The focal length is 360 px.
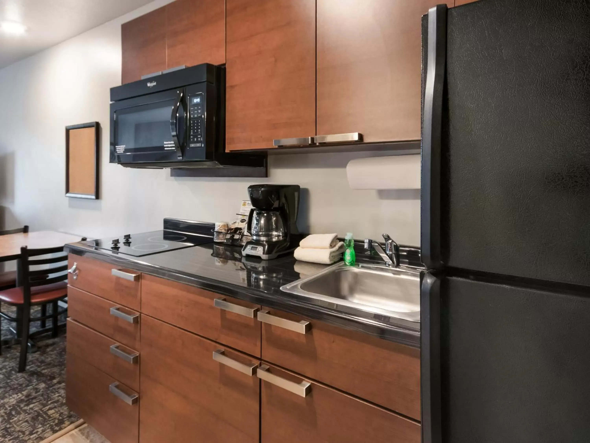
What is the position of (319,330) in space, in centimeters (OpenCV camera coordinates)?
(7, 31, 102)

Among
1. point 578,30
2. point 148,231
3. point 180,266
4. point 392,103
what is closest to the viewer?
point 578,30

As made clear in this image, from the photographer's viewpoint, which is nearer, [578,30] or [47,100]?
[578,30]

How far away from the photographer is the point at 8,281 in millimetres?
2828

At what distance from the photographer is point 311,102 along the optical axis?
1.38 m

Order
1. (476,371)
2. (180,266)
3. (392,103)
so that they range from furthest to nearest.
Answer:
(180,266), (392,103), (476,371)

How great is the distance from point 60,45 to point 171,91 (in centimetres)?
225

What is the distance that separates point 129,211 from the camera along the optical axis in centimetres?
272

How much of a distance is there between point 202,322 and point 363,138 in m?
0.87

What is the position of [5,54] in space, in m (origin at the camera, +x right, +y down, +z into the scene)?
(-2.83, -1.62, 3.52)

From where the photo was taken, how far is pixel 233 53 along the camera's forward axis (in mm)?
1630

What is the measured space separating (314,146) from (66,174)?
2.76 meters

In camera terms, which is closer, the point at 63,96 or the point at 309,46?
the point at 309,46

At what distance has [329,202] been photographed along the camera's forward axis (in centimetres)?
176

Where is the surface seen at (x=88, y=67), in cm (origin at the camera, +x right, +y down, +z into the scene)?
(-168, -125, 293)

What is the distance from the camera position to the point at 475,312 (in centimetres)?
68

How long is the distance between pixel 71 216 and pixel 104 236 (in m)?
0.58

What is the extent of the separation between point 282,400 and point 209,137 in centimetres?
117

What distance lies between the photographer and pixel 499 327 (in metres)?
0.65

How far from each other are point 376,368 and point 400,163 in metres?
0.77

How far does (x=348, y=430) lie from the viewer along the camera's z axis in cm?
97

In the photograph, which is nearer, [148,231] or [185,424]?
[185,424]

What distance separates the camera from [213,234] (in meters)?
2.16
